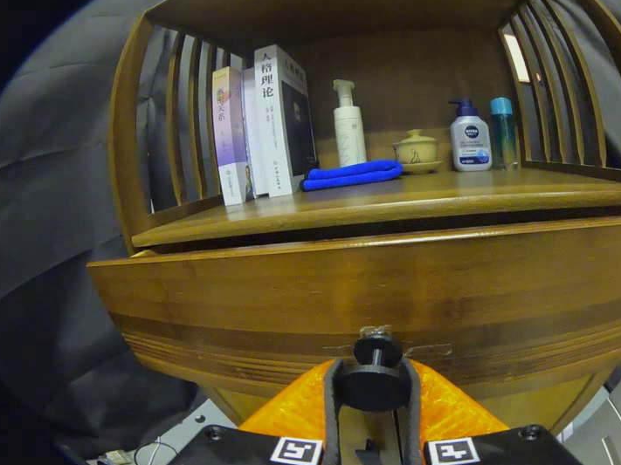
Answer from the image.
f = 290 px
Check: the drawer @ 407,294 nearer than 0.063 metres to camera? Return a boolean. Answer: false
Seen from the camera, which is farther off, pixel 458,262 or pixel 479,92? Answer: pixel 479,92
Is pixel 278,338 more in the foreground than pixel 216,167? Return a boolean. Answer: true
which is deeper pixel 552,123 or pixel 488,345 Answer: pixel 552,123
